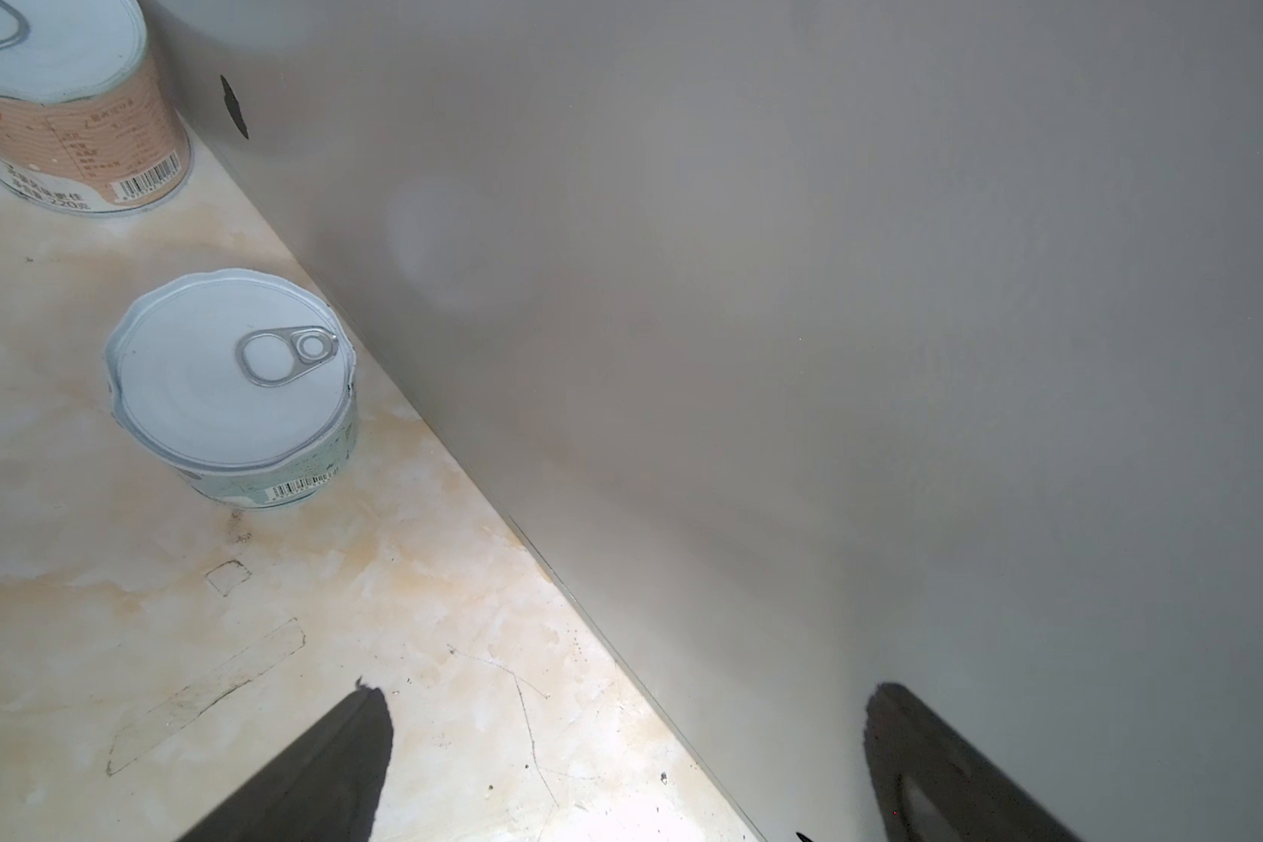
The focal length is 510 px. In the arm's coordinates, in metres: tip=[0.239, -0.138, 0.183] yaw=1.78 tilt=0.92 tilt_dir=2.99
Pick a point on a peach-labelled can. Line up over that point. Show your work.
Peach-labelled can: pixel (48, 102)
Spot straight below the gripper: (467, 674)
Gap right in the image ≈ -0.175 m
Gap up in the image ≈ 0.182 m
Image right, in the arm's axes = (cos(yaw), sin(yaw)) = (cos(1.78), sin(1.78)) = (-0.208, 0.978)
Image up, in the arm's axes = (-sin(yaw), cos(yaw)) = (-0.978, -0.208)
Move = gap right * image right + gap up * image up = -0.175 * (-0.208, 0.978) + 0.182 * (-0.978, -0.208) = (-0.142, -0.209) m
New position = tip + move = (0.239, -0.138) + (-0.142, -0.209) = (0.097, -0.347) m
Length of the move = sqrt((-0.142)^2 + (-0.209)^2) = 0.253 m
Already lined up (within 0.02 m)? 0.253 >= 0.02, so no
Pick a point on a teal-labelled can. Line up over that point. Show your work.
Teal-labelled can: pixel (237, 383)
Spot straight below the gripper: (467, 674)
Gap right in the image ≈ -0.099 m
Gap up in the image ≈ 0.095 m
Image right, in the arm's axes = (cos(yaw), sin(yaw)) = (cos(1.78), sin(1.78)) = (-0.208, 0.978)
Image up, in the arm's axes = (-sin(yaw), cos(yaw)) = (-0.978, -0.208)
Move = gap right * image right + gap up * image up = -0.099 * (-0.208, 0.978) + 0.095 * (-0.978, -0.208) = (-0.072, -0.117) m
New position = tip + move = (0.239, -0.138) + (-0.072, -0.117) = (0.167, -0.255) m
Length of the move = sqrt((-0.072)^2 + (-0.117)^2) = 0.137 m
Already lined up (within 0.02 m)? 0.137 >= 0.02, so no
